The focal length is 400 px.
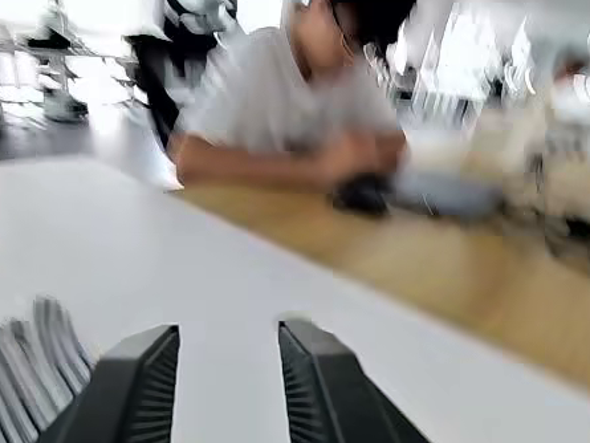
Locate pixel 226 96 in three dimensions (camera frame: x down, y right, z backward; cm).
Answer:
(-23.5, -13.3, -80.2)

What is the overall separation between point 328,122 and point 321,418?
84.5 cm

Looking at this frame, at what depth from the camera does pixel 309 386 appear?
0.07 metres

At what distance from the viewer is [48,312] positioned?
31.1 centimetres

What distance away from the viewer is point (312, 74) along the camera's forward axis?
84.8cm

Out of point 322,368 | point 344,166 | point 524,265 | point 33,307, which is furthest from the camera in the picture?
point 344,166

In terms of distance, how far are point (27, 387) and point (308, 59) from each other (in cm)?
74.7

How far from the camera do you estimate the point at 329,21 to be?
77.9 cm

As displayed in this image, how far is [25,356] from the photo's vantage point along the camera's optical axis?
0.26 metres

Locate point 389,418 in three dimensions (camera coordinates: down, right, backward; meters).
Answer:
(0.031, 0.015, -0.062)

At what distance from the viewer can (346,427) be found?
0.194 feet

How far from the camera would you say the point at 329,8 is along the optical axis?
770 mm

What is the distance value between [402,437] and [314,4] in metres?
0.84

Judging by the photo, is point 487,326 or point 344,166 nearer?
point 487,326

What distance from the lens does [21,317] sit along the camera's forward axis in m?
0.30

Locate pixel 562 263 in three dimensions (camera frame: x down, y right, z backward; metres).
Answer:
(0.057, 0.338, -0.557)

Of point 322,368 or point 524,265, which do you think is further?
point 524,265

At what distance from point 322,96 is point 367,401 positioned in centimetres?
84.3

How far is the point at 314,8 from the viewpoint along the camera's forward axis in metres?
0.79

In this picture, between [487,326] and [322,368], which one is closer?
[322,368]

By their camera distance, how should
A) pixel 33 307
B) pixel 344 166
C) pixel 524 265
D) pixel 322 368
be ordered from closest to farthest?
pixel 322 368 < pixel 33 307 < pixel 524 265 < pixel 344 166

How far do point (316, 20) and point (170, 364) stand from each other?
2.660 ft
